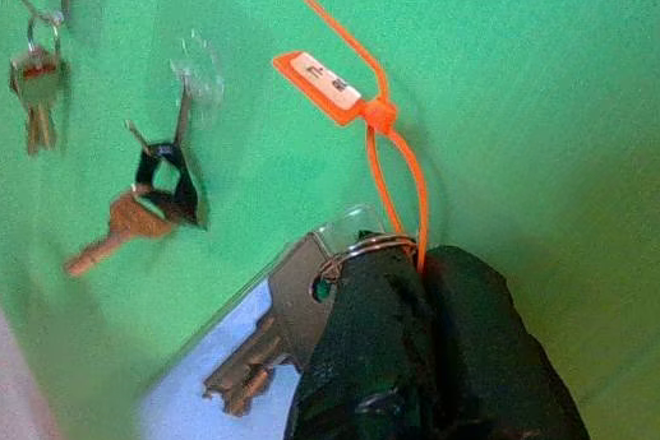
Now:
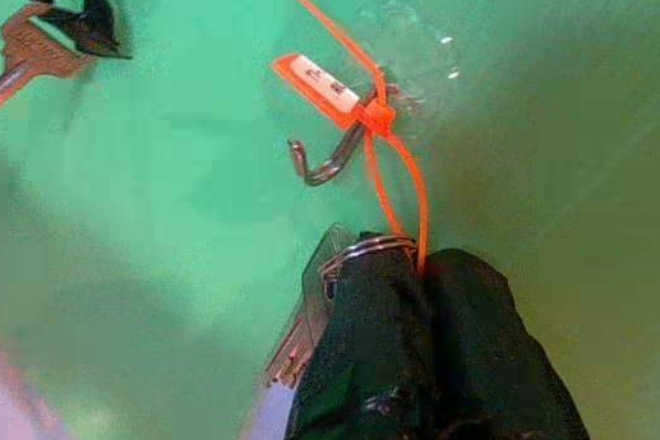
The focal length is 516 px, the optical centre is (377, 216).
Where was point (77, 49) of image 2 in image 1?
[166, 218]
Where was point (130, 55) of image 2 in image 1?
[207, 227]
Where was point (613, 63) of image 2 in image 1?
[595, 307]
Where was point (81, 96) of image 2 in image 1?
[163, 249]
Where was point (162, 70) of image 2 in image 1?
[231, 243]
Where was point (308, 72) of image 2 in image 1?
moved
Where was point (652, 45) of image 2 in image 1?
[626, 299]
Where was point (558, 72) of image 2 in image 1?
[550, 306]
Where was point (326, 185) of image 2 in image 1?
hidden
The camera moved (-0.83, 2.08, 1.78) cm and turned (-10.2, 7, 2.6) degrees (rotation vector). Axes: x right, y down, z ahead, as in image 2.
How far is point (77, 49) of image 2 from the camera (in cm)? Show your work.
In image 1: (166, 218)
Lens distortion: small
With the camera's turn undone = (166, 218) rotated by (10.2, -7, -2.6) degrees = (83, 134)
Disparity in y = 134 - 49 = 85 px
Pixels from centre = 134 - 216 = -82 px
Depth = (focal length * move down - pixels from centre * move ahead) / disparity = (516 * 2.08 - (-82) * 1.78) / 85 = (1073.28 - (-145.96)) / 85 = 1219.24 / 85 = 14.3 cm
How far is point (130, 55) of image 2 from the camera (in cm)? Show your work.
In image 1: (207, 227)
Lens distortion: small
With the camera's turn undone = (207, 227) rotated by (10.2, -7, -2.6) degrees = (130, 142)
Disparity in y = 142 - 55 = 87 px
Pixels from centre = 142 - 216 = -74 px
Depth = (focal length * move down - pixels from centre * move ahead) / disparity = (516 * 2.08 - (-74) * 1.78) / 87 = (1073.28 - (-131.72)) / 87 = 1205 / 87 = 13.9 cm
